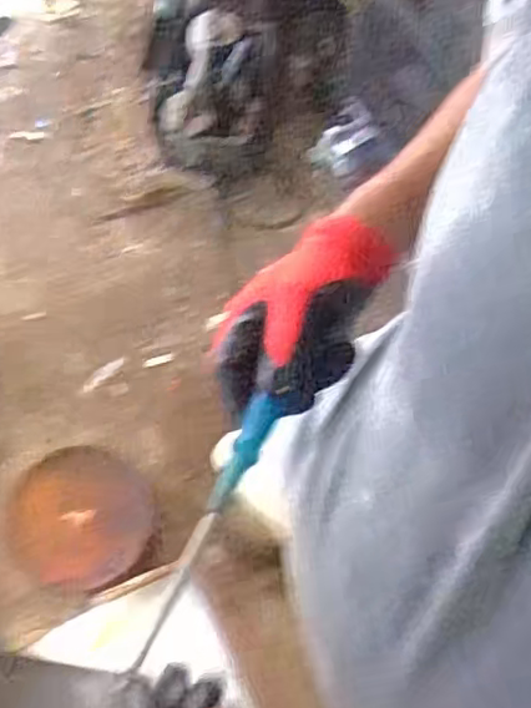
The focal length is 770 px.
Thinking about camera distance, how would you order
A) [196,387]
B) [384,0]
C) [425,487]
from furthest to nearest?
[196,387] → [384,0] → [425,487]

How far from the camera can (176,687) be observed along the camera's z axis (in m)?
0.407

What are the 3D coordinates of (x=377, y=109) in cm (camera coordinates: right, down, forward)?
(21.0, -46.1, 142.5)

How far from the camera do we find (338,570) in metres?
0.416

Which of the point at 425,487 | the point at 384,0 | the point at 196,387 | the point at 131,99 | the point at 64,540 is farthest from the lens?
the point at 131,99

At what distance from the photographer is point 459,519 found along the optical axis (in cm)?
33.9

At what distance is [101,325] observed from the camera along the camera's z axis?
153.7 centimetres

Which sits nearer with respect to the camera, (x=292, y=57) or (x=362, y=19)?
(x=362, y=19)

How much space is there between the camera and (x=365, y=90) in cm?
140.2

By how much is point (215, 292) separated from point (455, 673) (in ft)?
4.175

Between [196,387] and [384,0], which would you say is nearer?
[384,0]

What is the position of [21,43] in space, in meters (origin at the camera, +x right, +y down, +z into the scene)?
(-0.589, -0.751, 1.768)

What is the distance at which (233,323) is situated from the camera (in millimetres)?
502

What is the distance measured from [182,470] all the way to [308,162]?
0.710 m

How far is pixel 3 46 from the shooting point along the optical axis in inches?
69.56

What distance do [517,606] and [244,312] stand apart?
251mm

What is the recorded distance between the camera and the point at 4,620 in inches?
54.50

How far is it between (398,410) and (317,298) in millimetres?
120

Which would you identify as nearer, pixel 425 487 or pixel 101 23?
pixel 425 487

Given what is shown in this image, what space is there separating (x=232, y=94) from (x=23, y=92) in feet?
1.738

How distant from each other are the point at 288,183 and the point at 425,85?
0.378 meters

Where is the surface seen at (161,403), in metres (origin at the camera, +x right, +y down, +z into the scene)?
(-0.205, 0.095, 1.507)

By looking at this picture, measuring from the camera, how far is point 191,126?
1.587 m
